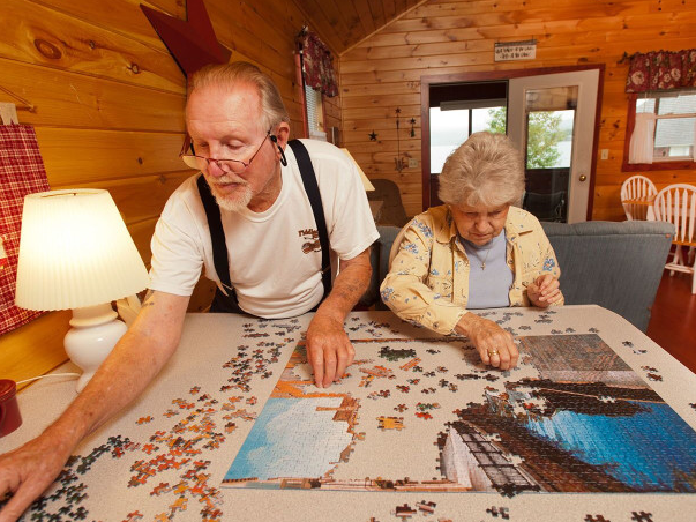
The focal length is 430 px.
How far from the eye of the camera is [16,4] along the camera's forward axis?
118cm

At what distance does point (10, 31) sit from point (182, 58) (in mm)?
847

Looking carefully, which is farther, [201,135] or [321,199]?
[321,199]

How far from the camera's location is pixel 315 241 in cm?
154

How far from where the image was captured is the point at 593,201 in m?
5.52

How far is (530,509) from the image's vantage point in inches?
25.5

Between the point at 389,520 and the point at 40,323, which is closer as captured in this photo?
the point at 389,520

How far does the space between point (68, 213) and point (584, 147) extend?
5.74 meters

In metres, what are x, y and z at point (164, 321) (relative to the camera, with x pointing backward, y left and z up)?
(-1.21, 0.51, -0.17)

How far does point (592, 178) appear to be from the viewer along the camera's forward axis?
5.39 m

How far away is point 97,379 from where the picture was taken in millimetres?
985

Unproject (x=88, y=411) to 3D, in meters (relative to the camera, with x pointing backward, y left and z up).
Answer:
(-0.91, 0.54, -0.31)

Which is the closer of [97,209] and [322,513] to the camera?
[322,513]

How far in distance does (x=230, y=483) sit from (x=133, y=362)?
0.46 meters

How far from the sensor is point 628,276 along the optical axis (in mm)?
2069

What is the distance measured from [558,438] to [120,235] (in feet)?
3.59

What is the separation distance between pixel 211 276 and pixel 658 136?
597cm

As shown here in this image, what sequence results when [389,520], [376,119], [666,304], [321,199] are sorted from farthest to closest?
[376,119] > [666,304] > [321,199] > [389,520]

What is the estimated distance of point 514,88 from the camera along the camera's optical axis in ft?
17.6

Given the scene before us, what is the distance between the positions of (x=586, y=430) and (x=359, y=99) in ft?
18.2

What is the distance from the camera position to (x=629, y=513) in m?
0.63

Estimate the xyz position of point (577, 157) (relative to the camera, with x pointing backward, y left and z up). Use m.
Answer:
(-5.34, -2.89, 1.29)

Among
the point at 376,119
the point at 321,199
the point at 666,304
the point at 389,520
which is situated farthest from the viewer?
the point at 376,119
